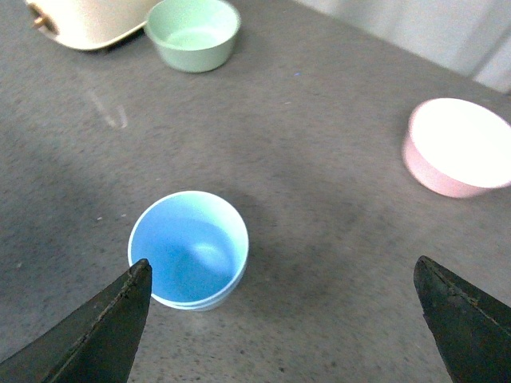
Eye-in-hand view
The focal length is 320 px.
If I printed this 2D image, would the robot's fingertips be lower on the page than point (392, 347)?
no
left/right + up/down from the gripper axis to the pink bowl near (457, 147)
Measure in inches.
9.3 inches to the right, 2.9 inches down
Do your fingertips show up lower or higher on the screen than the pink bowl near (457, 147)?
lower
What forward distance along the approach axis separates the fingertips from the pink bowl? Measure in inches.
11.4 inches
